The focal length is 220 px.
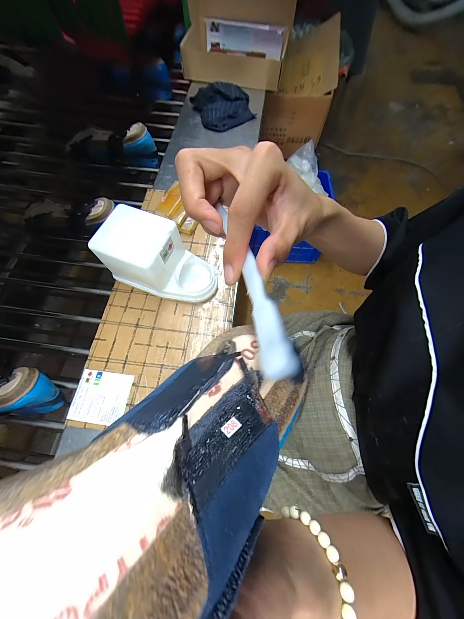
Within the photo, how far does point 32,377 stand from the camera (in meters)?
0.339

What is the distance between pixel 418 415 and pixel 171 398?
205 millimetres

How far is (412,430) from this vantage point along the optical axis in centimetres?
17.8

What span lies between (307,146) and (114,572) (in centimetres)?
125.8

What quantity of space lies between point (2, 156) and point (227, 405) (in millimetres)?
943

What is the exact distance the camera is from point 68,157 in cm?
59.3

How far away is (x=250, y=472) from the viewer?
0.074 meters

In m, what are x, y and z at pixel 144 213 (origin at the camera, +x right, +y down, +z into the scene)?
(-0.143, -0.157, 0.356)

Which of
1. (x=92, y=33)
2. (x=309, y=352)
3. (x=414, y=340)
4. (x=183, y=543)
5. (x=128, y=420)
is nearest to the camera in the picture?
(x=183, y=543)

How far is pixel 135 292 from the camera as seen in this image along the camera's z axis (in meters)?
0.415

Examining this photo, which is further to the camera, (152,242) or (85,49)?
(85,49)

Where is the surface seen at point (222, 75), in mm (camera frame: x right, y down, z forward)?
(-27, -695, 648)

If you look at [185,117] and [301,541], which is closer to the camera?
[301,541]

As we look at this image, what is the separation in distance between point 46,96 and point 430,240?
1216mm

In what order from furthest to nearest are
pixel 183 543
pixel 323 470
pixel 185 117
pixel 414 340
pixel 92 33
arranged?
1. pixel 92 33
2. pixel 185 117
3. pixel 323 470
4. pixel 414 340
5. pixel 183 543

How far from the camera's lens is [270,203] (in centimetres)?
15.5

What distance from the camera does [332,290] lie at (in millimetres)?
1297

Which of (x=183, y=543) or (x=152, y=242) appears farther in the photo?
(x=152, y=242)

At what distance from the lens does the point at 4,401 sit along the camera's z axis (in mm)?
319

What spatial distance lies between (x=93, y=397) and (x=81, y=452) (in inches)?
13.07

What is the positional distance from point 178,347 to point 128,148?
542mm

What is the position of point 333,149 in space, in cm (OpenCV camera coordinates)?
(85.6, -135.4, 184.0)

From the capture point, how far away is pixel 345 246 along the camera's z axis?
261 mm
